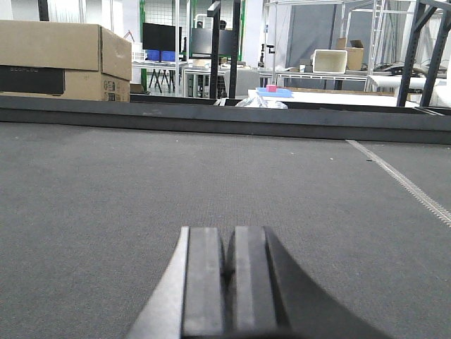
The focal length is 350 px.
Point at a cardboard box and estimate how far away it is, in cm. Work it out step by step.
Pixel: (61, 60)
Edge pixels: (63, 98), (67, 23)
Apparent span = √((67 - 63)² + (98 - 23)²) = 75 px
Actual span ≈ 20.6 cm
Depth = focal length · actual span / apparent span = 350 · 20.6 / 75 = 96.1 cm
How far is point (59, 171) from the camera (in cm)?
66.3
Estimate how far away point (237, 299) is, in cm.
8.2
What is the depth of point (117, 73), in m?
1.103
